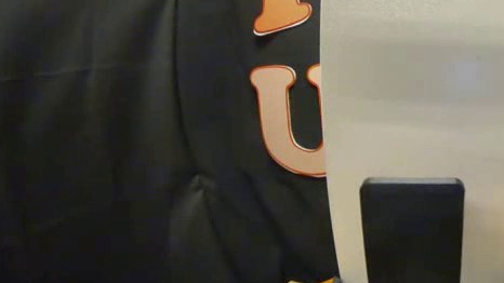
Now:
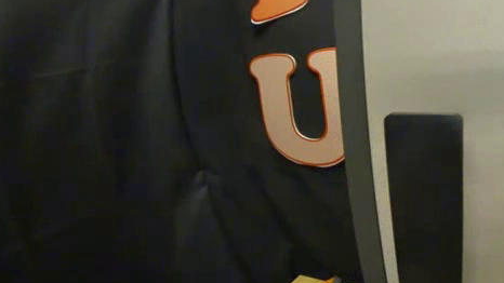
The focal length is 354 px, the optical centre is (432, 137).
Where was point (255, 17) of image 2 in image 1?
[258, 29]
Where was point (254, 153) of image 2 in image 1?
[251, 161]
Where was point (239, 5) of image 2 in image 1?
[242, 15]
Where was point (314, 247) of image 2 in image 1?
[305, 254]
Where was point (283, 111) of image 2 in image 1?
[281, 122]
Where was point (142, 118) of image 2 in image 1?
[142, 121]
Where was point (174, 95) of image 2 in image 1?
[175, 100]
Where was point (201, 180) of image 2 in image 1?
[198, 185]
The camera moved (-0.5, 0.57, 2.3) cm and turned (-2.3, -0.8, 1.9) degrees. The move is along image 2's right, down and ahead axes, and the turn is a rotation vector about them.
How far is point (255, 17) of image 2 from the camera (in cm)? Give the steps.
In image 1: (258, 29)
Lens distortion: too large to triangulate
Estimated depth: about 79.2 cm
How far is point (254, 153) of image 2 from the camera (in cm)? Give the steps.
In image 1: (251, 161)
Lens distortion: too large to triangulate
Estimated depth: about 88.7 cm
